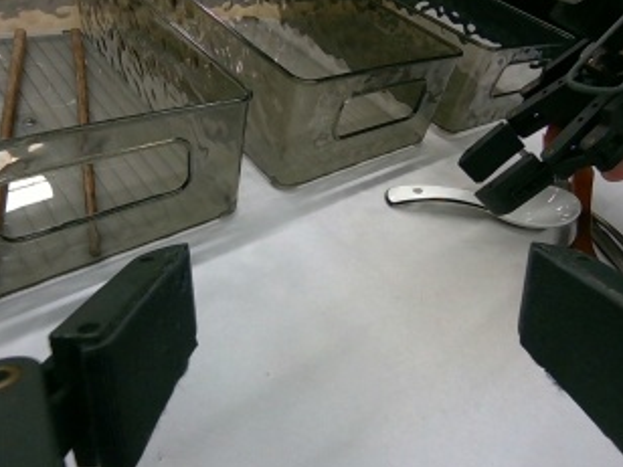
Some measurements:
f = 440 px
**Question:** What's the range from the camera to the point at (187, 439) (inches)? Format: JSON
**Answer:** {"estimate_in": 6.6}

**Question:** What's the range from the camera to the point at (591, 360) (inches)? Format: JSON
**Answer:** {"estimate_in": 3.0}

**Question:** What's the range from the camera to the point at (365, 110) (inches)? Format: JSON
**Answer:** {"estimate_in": 11.7}

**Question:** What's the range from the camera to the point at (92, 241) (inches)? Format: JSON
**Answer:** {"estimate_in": 8.1}

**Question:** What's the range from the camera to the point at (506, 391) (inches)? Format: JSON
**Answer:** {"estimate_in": 8.3}

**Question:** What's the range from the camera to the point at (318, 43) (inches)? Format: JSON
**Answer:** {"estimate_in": 17.0}

